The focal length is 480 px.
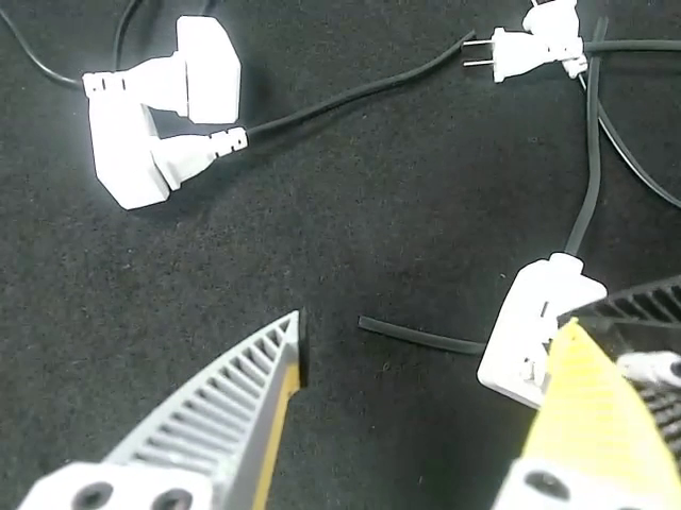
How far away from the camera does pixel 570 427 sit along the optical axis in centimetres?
8.2

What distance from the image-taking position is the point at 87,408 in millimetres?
182

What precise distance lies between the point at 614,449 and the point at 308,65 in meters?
0.21

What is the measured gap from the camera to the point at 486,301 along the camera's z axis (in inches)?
7.64

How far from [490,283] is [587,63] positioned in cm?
12.6

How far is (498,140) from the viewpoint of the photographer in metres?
0.22

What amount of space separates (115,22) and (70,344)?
0.547 ft

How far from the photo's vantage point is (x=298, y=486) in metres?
0.17

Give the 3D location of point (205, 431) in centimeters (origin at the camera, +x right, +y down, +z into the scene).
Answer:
(-2.1, 3.2, 8.5)

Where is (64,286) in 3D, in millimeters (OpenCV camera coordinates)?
(-108, 15, 199)

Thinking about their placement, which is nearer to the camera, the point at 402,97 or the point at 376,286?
the point at 376,286

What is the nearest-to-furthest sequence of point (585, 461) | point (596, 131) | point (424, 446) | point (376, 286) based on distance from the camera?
point (585, 461)
point (424, 446)
point (376, 286)
point (596, 131)

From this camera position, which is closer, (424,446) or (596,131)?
(424,446)

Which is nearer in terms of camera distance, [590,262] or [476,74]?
[590,262]

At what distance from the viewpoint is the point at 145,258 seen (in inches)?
8.00

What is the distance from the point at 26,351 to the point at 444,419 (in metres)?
0.16

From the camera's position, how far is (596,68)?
0.23m

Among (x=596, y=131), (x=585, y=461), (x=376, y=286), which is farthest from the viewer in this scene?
(x=596, y=131)

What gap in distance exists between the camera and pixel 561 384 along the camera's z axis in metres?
0.09

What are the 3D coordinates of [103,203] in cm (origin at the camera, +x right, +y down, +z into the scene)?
(-9.9, -2.0, 21.3)

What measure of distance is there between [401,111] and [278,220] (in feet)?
0.26

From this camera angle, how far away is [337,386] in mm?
183

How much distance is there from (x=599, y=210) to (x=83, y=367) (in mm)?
220
